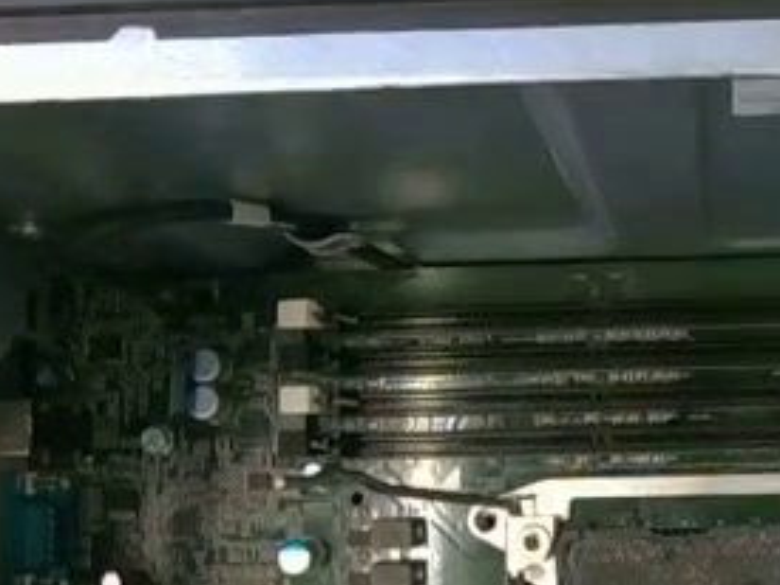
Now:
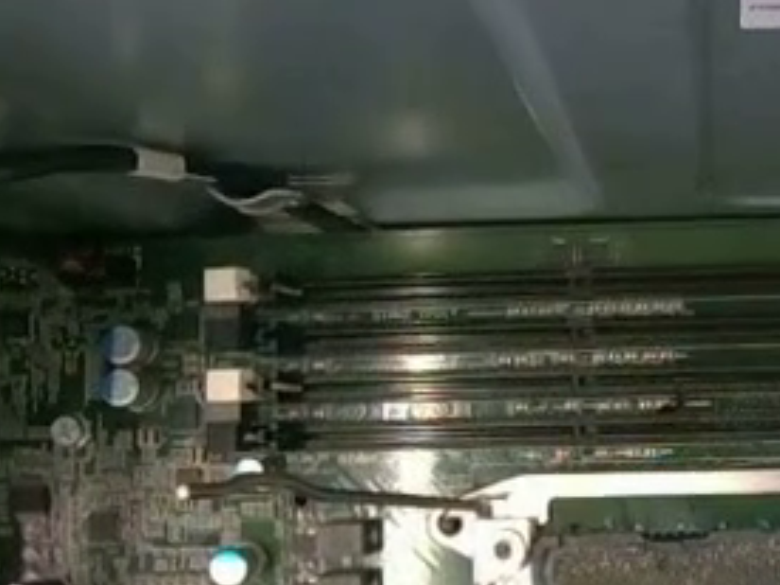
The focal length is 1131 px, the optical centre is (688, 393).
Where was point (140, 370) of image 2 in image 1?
[219, 387]
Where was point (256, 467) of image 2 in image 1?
[319, 470]
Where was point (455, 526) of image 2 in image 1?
[490, 523]
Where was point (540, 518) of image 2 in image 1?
[563, 515]
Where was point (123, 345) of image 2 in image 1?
[205, 365]
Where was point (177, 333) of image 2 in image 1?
[250, 356]
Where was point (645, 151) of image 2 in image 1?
[655, 204]
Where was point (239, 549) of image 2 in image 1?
[303, 542]
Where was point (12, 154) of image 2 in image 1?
[134, 206]
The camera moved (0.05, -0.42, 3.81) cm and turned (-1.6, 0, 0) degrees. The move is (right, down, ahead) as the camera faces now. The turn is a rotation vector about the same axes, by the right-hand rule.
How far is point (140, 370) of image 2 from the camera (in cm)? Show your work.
Same point in image 1: (219, 387)
Lens distortion: small
With the camera's turn undone = (219, 387) rotated by (1.6, 0, 0) degrees = (219, 355)
Parallax in x = 219 − 140 = 79 px
Pixels from centre = 219 − 688 = -469 px
Depth = (focal length × move right − pixels from centre × move ahead) / parallax = (1131 × 0.05 − (-469) × 3.81) / 79 = (56.55 − (-1786.89)) / 79 = 1843.44 / 79 = 23.3 cm
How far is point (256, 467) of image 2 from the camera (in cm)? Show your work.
Same point in image 1: (319, 470)
Lens distortion: small
With the camera's turn undone = (319, 470) rotated by (1.6, 0, 0) degrees = (320, 438)
Parallax in x = 320 − 256 = 64 px
Pixels from centre = 320 − 688 = -368 px
Depth = (focal length × move right − pixels from centre × move ahead) / parallax = (1131 × 0.05 − (-368) × 3.81) / 64 = (56.55 − (-1402.08)) / 64 = 1458.63 / 64 = 22.8 cm
